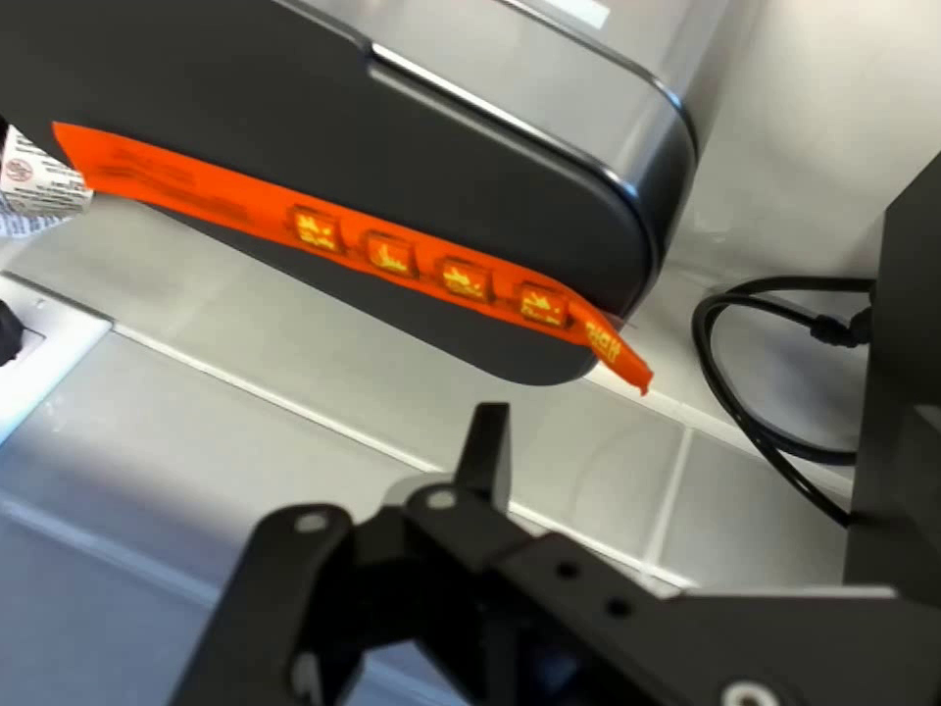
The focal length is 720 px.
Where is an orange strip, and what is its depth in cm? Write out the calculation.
Location: (354, 243)
Edge pixels: (54, 134), (632, 348)
Size in the image = sqrt((632 - 54)^2 + (348 - 134)^2) = 616 px
Physical size ≈ 20.8 cm
Distance = focal length * physical size / size in the image = 720 * 20.8 / 616 = 24.3 cm
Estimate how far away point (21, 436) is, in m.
0.35
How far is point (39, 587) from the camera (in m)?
0.32
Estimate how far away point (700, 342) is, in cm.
47.8
